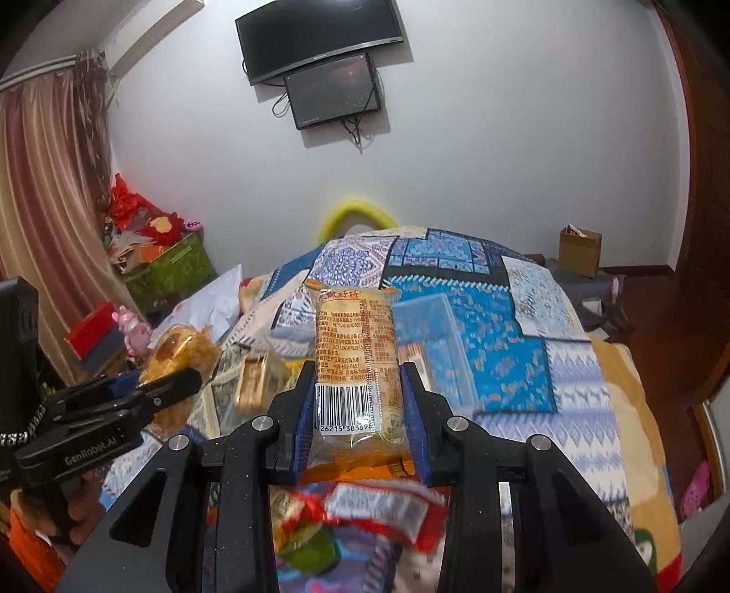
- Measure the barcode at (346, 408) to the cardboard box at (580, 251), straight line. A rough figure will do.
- Looks like 50 inches.
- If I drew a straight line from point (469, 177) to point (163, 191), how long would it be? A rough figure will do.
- Roughly 72 inches in a straight line.
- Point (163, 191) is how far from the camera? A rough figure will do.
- Approximately 57 inches.
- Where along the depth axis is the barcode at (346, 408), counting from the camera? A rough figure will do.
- It's 4 inches away.
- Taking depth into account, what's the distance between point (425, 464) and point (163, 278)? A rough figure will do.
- I get 64 inches.
